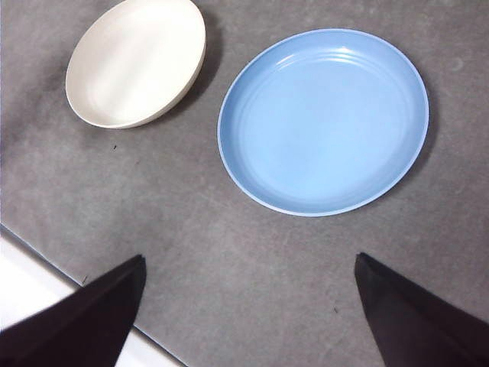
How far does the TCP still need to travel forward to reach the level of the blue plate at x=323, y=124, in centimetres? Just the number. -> 24.3
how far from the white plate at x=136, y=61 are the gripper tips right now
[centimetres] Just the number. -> 41.3
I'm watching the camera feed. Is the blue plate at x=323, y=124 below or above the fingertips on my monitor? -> above
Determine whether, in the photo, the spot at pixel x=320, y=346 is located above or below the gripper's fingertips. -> below
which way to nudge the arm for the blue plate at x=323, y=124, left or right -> right
